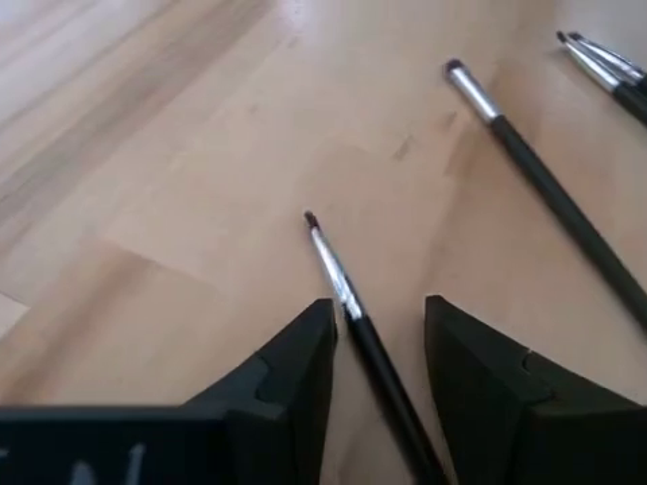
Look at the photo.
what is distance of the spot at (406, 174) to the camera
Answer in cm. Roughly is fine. roughly 13 cm
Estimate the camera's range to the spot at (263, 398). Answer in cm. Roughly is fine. roughly 6 cm
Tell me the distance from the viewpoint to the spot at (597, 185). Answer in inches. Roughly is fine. roughly 5 in
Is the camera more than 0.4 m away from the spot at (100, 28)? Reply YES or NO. NO
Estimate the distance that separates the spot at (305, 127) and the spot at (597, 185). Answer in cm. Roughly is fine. roughly 9 cm
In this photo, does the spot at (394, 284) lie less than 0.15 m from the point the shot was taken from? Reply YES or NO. YES
